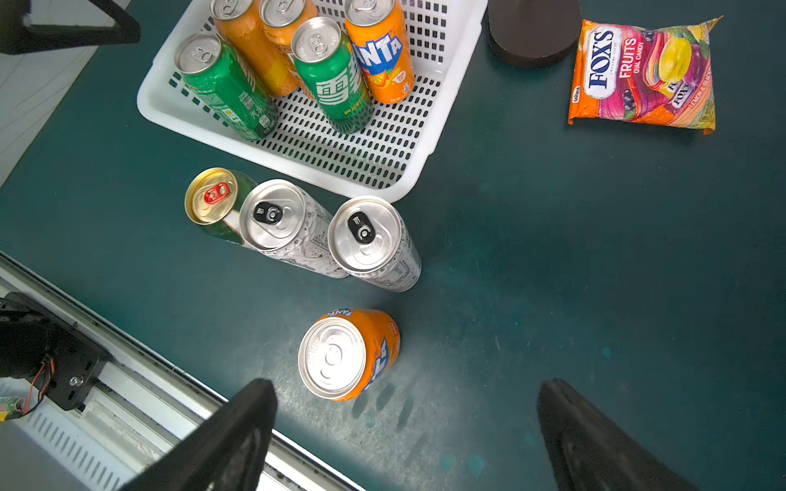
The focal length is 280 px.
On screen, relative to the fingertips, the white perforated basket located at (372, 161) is higher.
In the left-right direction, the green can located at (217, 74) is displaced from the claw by 21 centimetres left.
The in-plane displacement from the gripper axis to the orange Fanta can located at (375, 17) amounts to 3 centimetres left and 15 centimetres up.
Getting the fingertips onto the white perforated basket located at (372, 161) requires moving 4 centimetres left, 1 centimetre up and 32 centimetres forward.
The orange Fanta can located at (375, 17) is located 32 centimetres from the end effector's fingertips.
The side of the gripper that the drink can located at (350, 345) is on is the left.
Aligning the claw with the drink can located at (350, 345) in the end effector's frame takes 4 centimetres left and 7 centimetres down.
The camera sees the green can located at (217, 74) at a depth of 30 centimetres.
